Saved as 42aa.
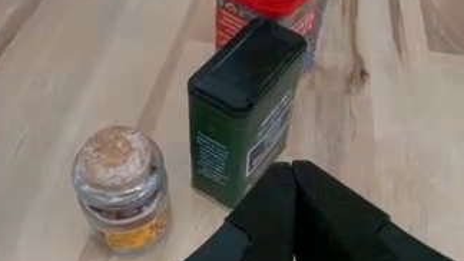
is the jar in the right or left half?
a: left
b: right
a
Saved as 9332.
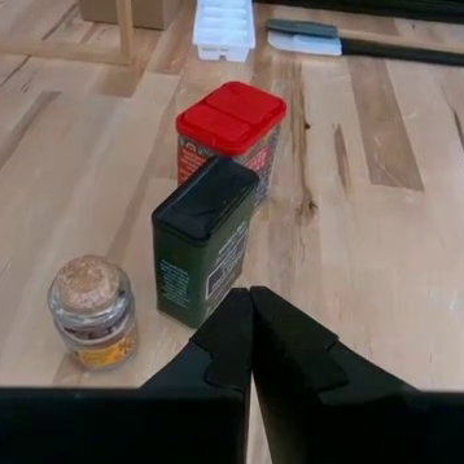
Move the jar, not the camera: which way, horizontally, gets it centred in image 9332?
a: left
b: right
b
